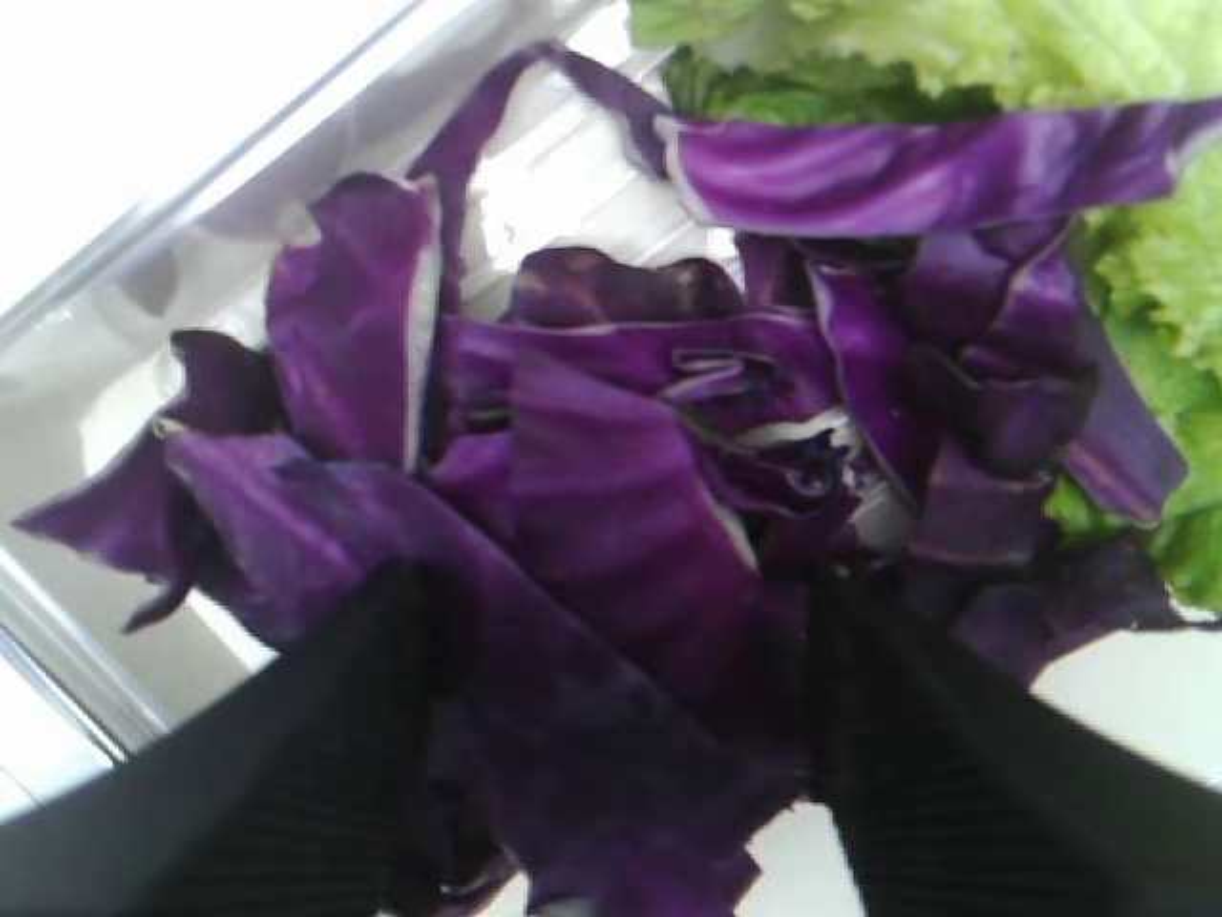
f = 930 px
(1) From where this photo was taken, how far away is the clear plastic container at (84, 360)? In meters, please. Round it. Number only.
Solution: 0.14
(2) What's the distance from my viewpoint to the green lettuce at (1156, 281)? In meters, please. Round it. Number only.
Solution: 0.12
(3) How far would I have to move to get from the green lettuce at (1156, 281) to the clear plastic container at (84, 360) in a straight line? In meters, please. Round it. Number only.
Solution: 0.15
